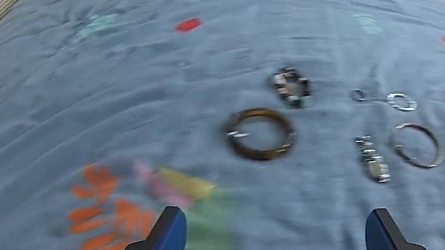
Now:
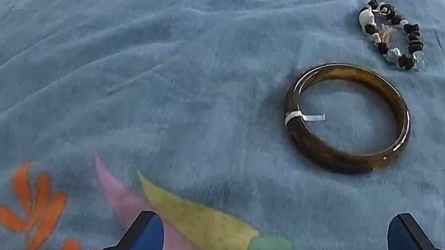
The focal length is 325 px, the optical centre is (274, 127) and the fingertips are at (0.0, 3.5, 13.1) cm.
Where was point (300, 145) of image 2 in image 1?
[236, 148]
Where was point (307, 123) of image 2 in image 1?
[238, 137]
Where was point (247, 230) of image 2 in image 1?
[211, 185]
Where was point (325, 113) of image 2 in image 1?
[249, 132]
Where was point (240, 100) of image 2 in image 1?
[204, 129]
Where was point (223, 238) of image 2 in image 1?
[199, 188]
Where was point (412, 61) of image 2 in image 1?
[303, 102]
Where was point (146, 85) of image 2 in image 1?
[155, 123]
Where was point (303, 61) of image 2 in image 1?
[237, 108]
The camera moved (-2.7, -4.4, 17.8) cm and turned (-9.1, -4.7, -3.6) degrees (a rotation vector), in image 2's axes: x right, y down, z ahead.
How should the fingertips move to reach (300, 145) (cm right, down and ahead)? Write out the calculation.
Match in image 1: (236, 148)
Lens distortion: small
Corrected for the turn = (236, 148) rotated by (9.1, 4.7, 3.6) degrees = (263, 95)
Shift in y = 95 - 145 = -50 px
Pixels from centre = 95 - 127 = -32 px
Depth = (focal length * move down - pixels from centre * move ahead) / shift = (325 * (-4.4) - (-32) * 17.8) / (-50) = (-1430 - (-569.6)) / (-50) = -860.4 / (-50) = 17.2 cm
Right of the camera = (x - centre x) * depth / focal length = (300 - 274) * 17.2 / 325 = 1.4 cm
Down from the camera = (y - centre y) * depth / focal length = (145 - 127) * 17.2 / 325 = 1.0 cm
From the fingertips = (right, down, depth) - fingertips = (1.4, 1.0, 17.2) - (0.0, 3.5, 13.1) = (1.4, -2.5, 4.1) cm
Between the fingers? no
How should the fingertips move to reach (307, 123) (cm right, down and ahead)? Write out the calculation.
Match in image 1: (238, 137)
Lens distortion: small
Corrected for the turn = (238, 137) rotated by (9.1, 4.7, 3.6) degrees = (266, 84)
Shift in x = 266 - 307 = -41 px
Pixels from centre = 266 - 274 = -8 px
Depth = (focal length * move right - pixels from centre * move ahead) / shift = (325 * (-2.7) - (-8) * 17.8) / (-41) = (-877.5 - (-142.4)) / (-41) = -735.1 / (-41) = 17.9 cm
Right of the camera = (x - centre x) * depth / focal length = (307 - 274) * 17.9 / 325 = 1.8 cm
Down from the camera = (y - centre y) * depth / focal length = (123 - 127) * 17.9 / 325 = -0.2 cm
From the fingertips = (right, down, depth) - fingertips = (1.8, -0.2, 17.9) - (0.0, 3.5, 13.1) = (1.8, -3.7, 4.8) cm
Between the fingers? no
